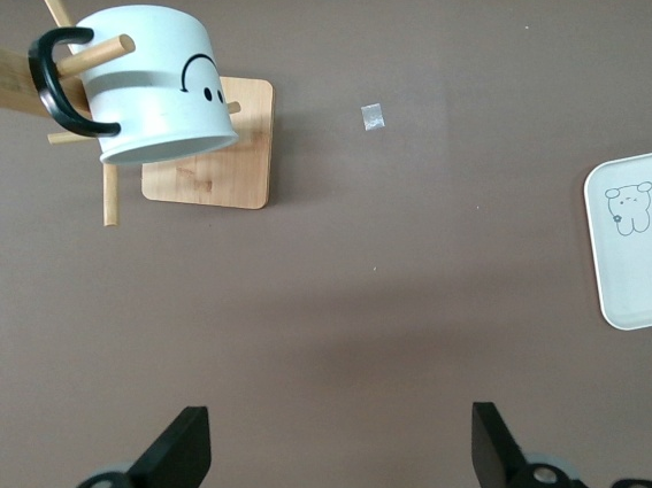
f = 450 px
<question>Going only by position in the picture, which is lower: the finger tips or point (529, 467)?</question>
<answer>point (529, 467)</answer>
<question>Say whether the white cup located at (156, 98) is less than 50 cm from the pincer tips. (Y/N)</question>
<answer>Y</answer>
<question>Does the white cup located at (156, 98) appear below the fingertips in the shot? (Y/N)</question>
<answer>N</answer>
